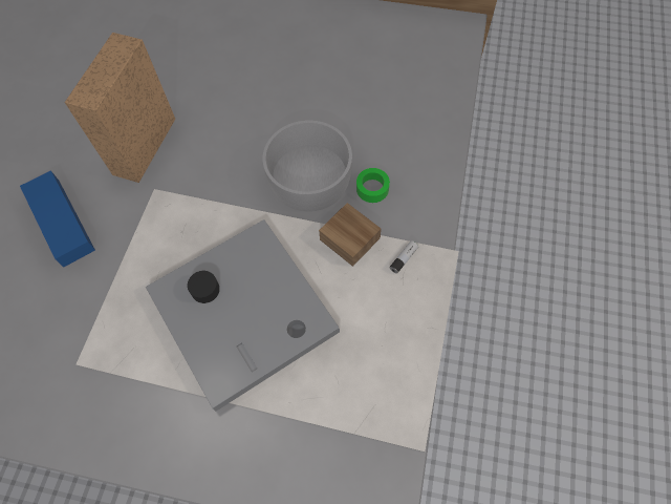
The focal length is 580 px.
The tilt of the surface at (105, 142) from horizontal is 90°.
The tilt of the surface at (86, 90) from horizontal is 0°.
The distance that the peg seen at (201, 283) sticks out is 20 mm.
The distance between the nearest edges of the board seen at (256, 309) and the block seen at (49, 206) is 110 mm.
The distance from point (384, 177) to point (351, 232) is 109 mm.
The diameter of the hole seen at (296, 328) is 24 mm.
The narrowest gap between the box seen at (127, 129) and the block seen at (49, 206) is 72 mm.
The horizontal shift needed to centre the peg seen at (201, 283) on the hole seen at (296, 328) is 134 mm.
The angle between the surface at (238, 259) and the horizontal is 0°.
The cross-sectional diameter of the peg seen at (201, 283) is 38 mm.
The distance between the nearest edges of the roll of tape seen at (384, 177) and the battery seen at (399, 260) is 81 mm.
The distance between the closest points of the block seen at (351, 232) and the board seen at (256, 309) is 52 mm.
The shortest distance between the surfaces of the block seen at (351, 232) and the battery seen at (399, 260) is 38 mm.
